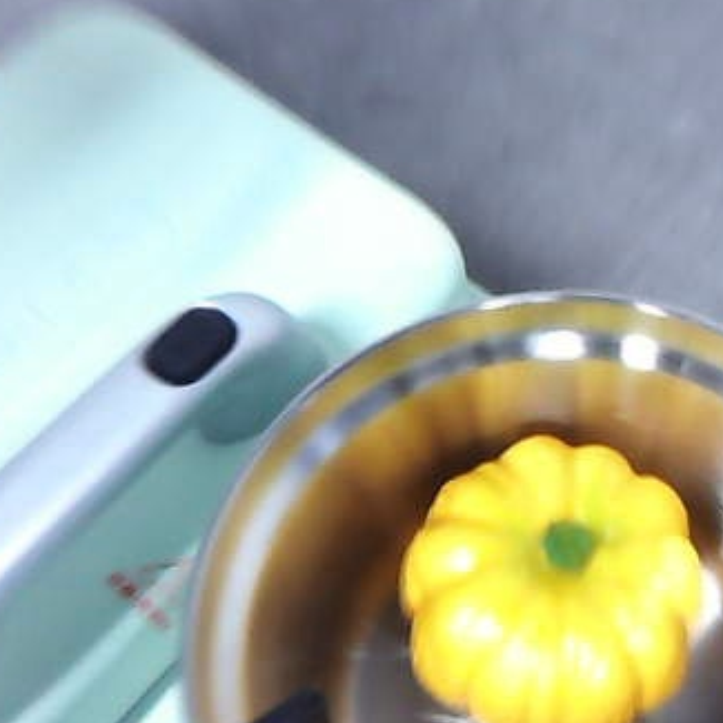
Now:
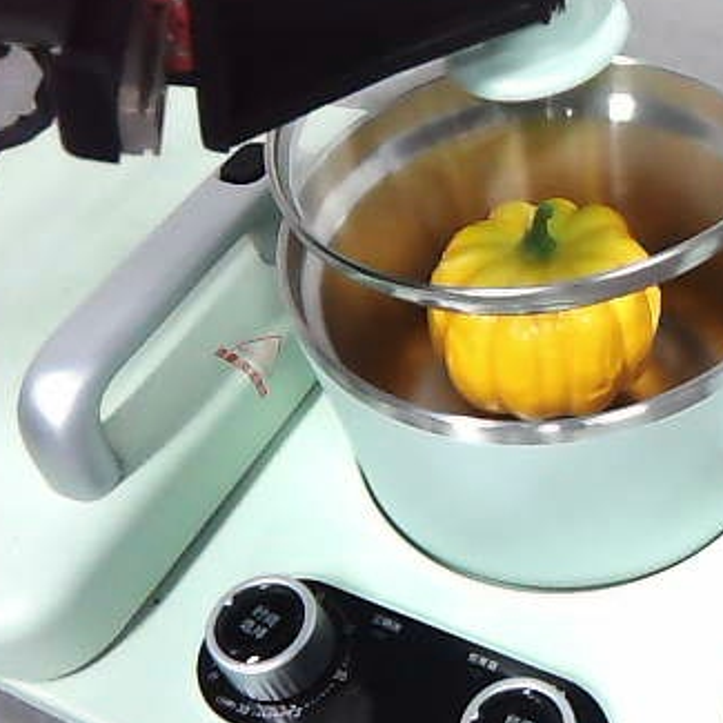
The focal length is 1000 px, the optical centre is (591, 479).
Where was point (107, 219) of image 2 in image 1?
[10, 295]
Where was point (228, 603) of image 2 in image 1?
out of view
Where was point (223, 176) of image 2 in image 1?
[151, 362]
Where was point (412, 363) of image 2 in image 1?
[368, 620]
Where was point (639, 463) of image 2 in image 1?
out of view
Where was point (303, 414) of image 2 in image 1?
hidden
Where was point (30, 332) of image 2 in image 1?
out of view
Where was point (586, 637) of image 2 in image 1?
out of view
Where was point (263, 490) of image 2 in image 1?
out of view
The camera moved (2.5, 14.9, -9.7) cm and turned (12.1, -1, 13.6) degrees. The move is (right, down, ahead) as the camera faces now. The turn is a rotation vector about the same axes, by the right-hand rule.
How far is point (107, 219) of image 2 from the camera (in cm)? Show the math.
Match in image 1: (10, 295)
Lens distortion: small
Corrected for the turn = (10, 295) rotated by (-12.1, 1, -13.6) degrees = (32, 644)
Shift in y = 644 - 219 = 425 px
Pixels from centre = 644 - 479 = 165 px
Depth = (focal length * move down - pixels from centre * move ahead) / shift = (1000 * 14.9 - 165 * (-9.7)) / 425 = (14900 - (-1600.5)) / 425 = 16500.5 / 425 = 38.8 cm
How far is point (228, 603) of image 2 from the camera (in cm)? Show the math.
Match in image 1: out of view, so can't triangulate
Depth by eye ~ 30.2 cm
